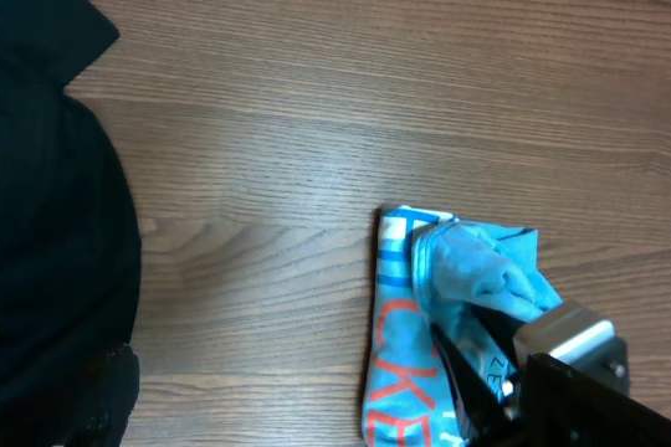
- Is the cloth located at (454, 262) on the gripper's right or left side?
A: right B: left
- A
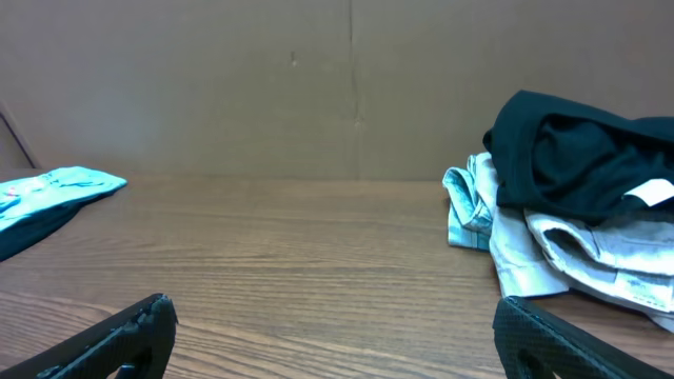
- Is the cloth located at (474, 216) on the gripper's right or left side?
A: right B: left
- A
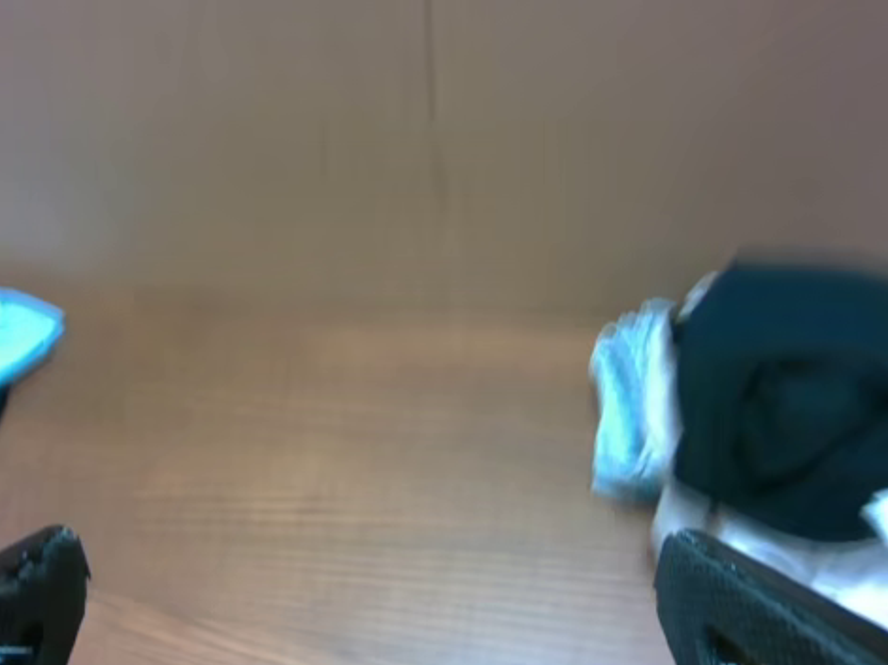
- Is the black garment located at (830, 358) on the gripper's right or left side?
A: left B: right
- B
